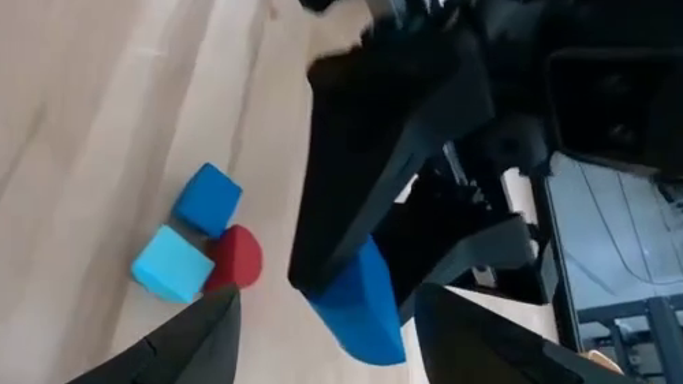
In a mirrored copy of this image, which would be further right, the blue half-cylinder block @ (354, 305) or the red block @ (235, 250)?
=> the red block
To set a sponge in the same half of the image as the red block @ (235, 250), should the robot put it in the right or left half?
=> left
